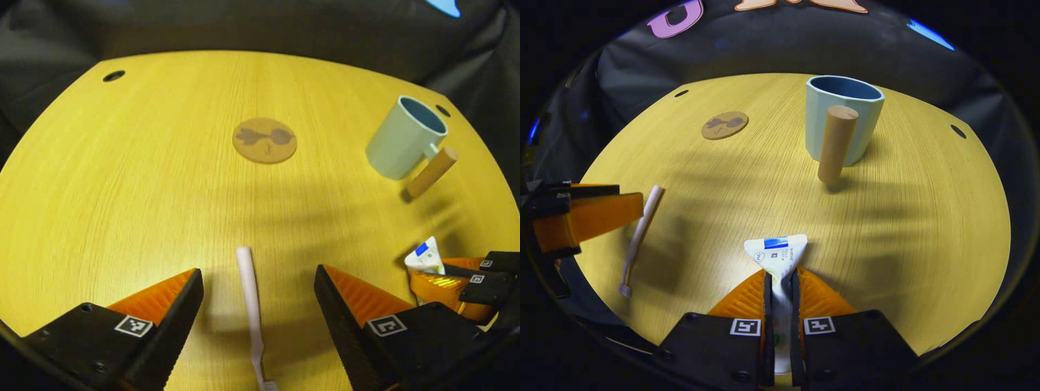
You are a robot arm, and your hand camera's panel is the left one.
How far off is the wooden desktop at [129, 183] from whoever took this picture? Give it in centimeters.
about 22.7 centimeters

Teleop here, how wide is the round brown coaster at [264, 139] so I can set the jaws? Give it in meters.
about 0.082 meters

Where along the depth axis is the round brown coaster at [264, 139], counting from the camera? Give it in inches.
about 11.0 inches

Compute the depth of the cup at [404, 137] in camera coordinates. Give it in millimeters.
about 206 millimeters

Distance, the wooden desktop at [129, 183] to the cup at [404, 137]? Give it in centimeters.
about 32.0 centimeters

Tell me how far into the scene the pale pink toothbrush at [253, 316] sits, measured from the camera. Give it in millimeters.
about 149 millimeters

